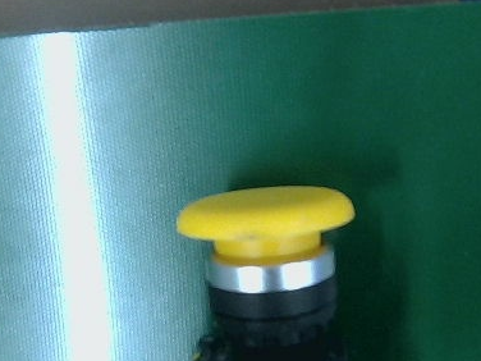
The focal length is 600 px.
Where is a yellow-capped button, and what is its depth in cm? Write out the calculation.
Pixel: (271, 223)
Opposite edges: (178, 231), (351, 219)
Apparent span = sqrt((351 - 178)^2 + (231 - 219)^2) = 173 px
Physical span: about 3.8 cm
Depth = focal length * physical span / apparent span = 600 * 3.8 / 173 = 13.2 cm
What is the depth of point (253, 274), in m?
0.125
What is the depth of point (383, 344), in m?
0.152
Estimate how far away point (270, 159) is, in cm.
14.7
